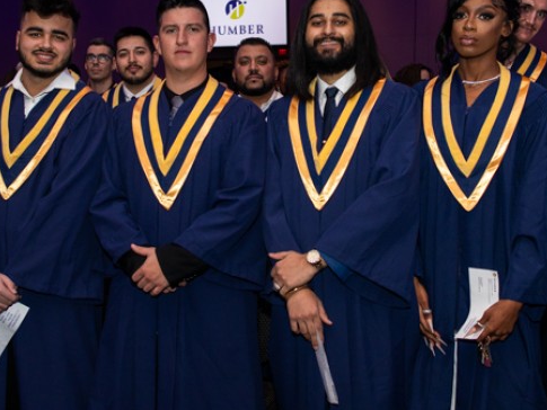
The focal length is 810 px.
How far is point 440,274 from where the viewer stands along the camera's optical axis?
2989 millimetres

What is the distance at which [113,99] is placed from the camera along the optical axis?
18.0 feet

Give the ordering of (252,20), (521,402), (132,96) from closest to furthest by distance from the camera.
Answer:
1. (521,402)
2. (132,96)
3. (252,20)

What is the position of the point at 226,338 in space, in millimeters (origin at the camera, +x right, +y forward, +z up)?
(-181, 3101, -510)

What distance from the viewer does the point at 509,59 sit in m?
3.97

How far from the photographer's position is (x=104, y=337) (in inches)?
124

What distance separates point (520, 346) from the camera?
2931 mm

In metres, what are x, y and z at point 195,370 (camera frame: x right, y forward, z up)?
(-0.29, 3.07, -0.62)

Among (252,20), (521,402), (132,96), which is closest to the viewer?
(521,402)

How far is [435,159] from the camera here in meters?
3.03

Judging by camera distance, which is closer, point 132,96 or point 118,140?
point 118,140

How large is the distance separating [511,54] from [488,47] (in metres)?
0.70

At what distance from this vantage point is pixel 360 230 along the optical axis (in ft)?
9.25

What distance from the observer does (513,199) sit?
2.96m

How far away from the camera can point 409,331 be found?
301 centimetres

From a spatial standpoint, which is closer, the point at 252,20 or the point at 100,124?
the point at 100,124

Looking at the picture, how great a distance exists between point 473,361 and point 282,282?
2.48ft

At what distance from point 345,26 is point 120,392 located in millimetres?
1655

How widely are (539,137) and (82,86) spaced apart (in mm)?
1906

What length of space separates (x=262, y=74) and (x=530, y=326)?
293cm

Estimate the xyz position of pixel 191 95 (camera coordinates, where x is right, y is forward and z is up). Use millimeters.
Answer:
(-332, 3245, 444)

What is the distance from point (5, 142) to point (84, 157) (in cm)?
32
